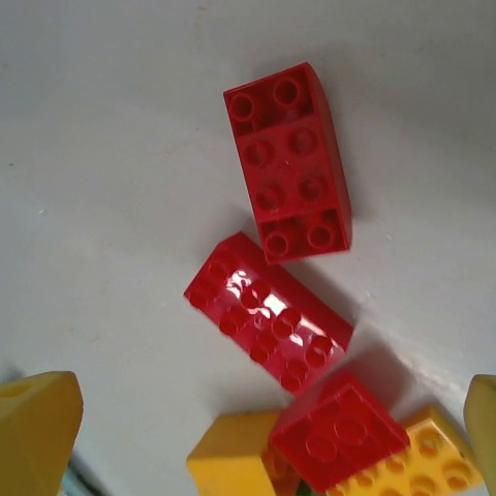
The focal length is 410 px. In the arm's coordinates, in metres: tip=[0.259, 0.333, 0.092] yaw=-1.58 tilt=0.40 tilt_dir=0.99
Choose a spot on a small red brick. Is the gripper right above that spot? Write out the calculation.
Small red brick: pixel (337, 429)
Where the gripper would land: (337, 287)
Gap right in the image ≈ 0.006 m
Gap up in the image ≈ -0.050 m
Image right, in the arm's axes = (cos(yaw), sin(yaw)) = (cos(-1.58), sin(-1.58)) = (-0.009, -1.000)
Image up, in the arm's axes = (-sin(yaw), cos(yaw)) = (1.000, -0.009)
Move = gap right * image right + gap up * image up = 0.006 * (-0.009, -1.000) + (-0.050) * (1.000, -0.009) = (-0.050, -0.006) m
New position = tip + move = (0.259, 0.333) + (-0.050, -0.006) = (0.209, 0.327) m
Length of the move = sqrt((-0.050)^2 + (-0.006)^2) = 0.050 m
Lined up (within 0.02 m)? 0.050 >= 0.02, so no
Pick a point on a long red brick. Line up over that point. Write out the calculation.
Long red brick: pixel (268, 326)
Where the gripper would land: (337, 287)
Gap right in the image ≈ -0.023 m
Gap up in the image ≈ -0.012 m
Image right, in the arm's axes = (cos(yaw), sin(yaw)) = (cos(-1.58), sin(-1.58)) = (-0.009, -1.000)
Image up, in the arm's axes = (-sin(yaw), cos(yaw)) = (1.000, -0.009)
Move = gap right * image right + gap up * image up = -0.023 * (-0.009, -1.000) + (-0.012) * (1.000, -0.009) = (-0.012, 0.023) m
New position = tip + move = (0.259, 0.333) + (-0.012, 0.023) = (0.247, 0.356) m
Length of the move = sqrt((-0.012)^2 + 0.023^2) = 0.026 m
Lined up already (within 0.02 m)? 0.026 >= 0.02, so no
